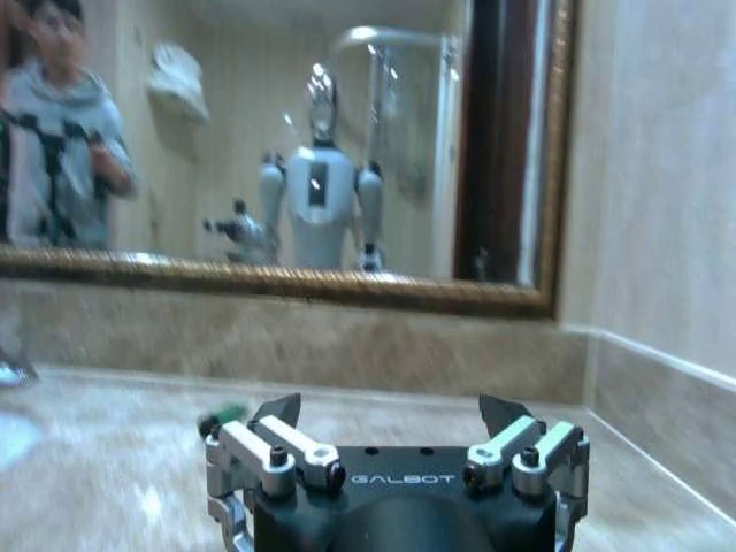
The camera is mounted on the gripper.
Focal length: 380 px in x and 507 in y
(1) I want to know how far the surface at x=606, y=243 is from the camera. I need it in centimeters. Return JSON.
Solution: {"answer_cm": 73.1}
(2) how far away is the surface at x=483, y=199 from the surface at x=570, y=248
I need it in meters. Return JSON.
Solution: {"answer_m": 0.918}
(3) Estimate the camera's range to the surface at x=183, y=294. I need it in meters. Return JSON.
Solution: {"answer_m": 0.717}
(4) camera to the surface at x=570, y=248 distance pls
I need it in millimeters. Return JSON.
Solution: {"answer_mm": 743}
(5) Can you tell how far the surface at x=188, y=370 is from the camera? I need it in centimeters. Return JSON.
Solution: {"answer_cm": 72.6}
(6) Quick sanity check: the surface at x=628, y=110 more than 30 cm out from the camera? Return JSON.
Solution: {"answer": true}
